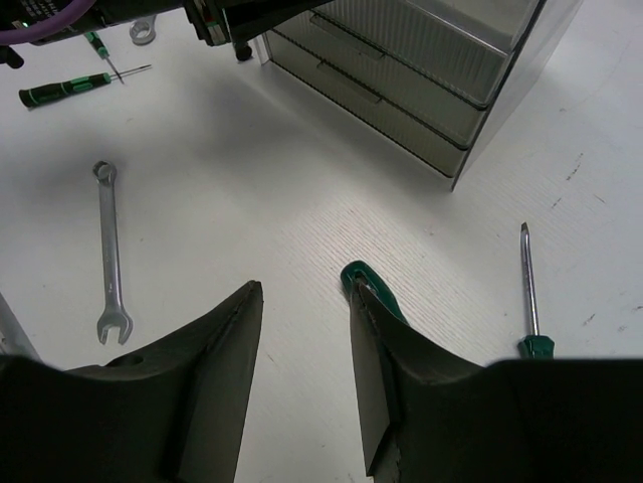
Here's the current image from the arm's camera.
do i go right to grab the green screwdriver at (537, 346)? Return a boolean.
true
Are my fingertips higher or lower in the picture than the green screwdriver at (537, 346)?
In the picture, the fingertips appear higher than the green screwdriver at (537, 346).
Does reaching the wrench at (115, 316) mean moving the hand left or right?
Left.
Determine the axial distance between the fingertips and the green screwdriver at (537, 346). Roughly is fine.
It's 5 cm.
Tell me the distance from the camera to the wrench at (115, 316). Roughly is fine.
The wrench at (115, 316) sits about 36 cm away.
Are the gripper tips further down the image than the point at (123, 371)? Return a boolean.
False.
